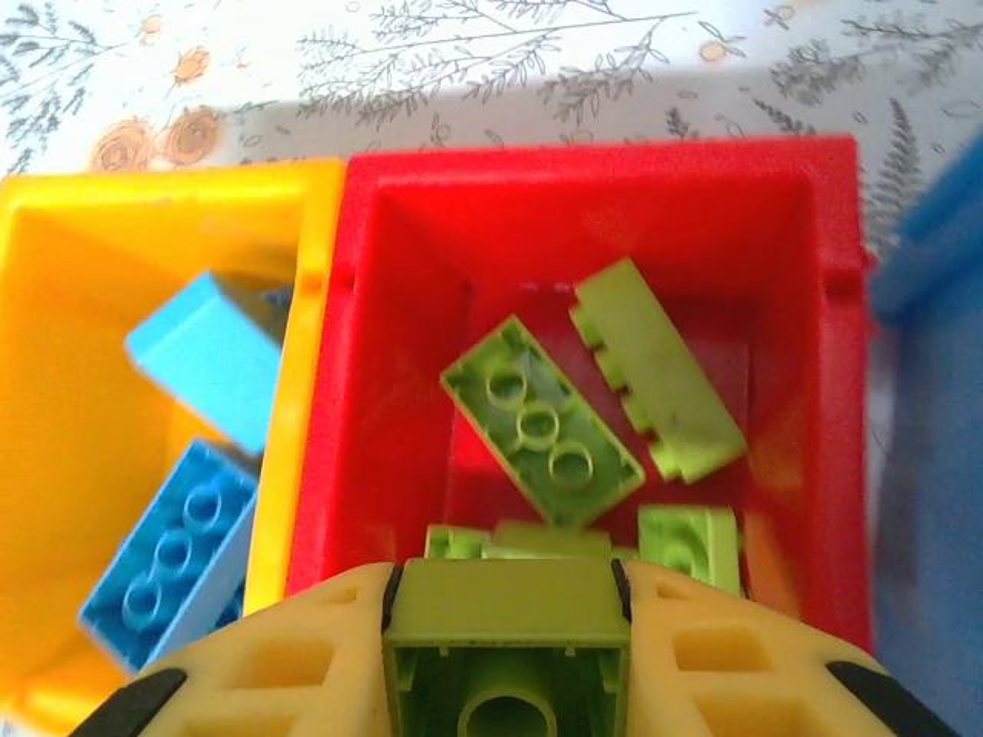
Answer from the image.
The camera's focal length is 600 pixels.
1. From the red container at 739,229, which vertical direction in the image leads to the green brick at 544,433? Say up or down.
down
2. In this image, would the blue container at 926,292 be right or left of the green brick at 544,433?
right
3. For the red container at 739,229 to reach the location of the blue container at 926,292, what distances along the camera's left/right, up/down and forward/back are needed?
right by 1.8 inches, down by 0.6 inches and back by 0.2 inches
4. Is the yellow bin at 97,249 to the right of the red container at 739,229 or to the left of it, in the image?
left
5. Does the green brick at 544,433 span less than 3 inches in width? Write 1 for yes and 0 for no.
1
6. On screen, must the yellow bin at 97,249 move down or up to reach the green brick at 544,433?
down
